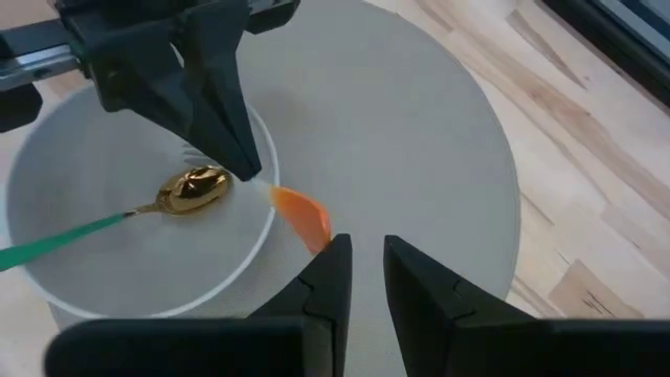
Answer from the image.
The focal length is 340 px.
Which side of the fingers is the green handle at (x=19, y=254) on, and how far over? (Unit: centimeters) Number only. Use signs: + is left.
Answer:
+18.0
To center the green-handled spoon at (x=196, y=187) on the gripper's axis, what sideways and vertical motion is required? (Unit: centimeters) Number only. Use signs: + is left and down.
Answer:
+11.1, +2.8
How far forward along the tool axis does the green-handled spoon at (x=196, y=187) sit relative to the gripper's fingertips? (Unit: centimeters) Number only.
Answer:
13.1
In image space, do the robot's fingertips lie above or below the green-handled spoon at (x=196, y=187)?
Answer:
Below
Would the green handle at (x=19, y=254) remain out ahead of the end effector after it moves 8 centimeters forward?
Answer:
Nope
